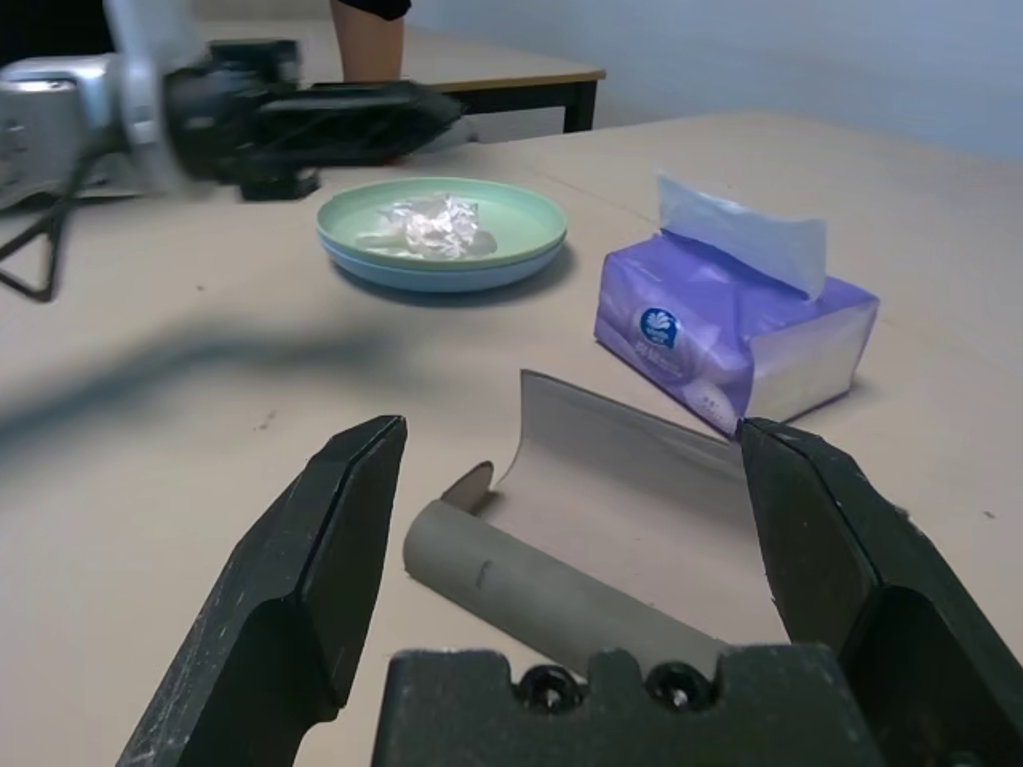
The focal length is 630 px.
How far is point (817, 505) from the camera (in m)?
0.093
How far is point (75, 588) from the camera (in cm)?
22.2
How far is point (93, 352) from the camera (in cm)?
35.0
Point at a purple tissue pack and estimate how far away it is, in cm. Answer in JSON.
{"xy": [737, 342], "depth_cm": 30.2}
